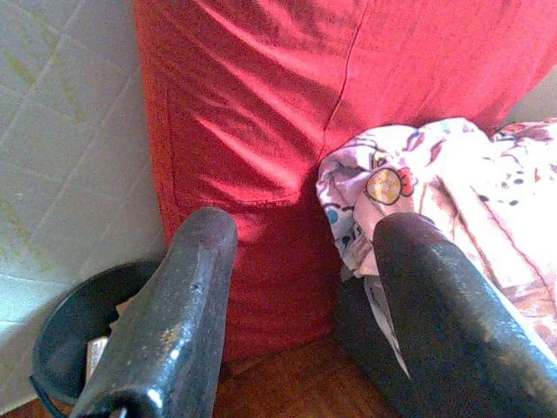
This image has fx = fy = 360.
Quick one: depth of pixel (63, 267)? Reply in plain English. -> The distance from the camera to pixel (63, 267) is 70.7 cm.
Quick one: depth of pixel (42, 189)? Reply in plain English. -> The distance from the camera to pixel (42, 189) is 60.4 cm.
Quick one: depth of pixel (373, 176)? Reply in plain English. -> The distance from the camera to pixel (373, 176) is 63.4 cm.
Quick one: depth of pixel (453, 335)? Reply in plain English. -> The distance from the camera to pixel (453, 335) is 6.1 cm.
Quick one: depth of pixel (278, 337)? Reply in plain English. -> The distance from the camera to pixel (278, 337) is 84.3 cm.
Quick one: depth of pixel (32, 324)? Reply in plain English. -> The distance from the camera to pixel (32, 324) is 73.0 cm.
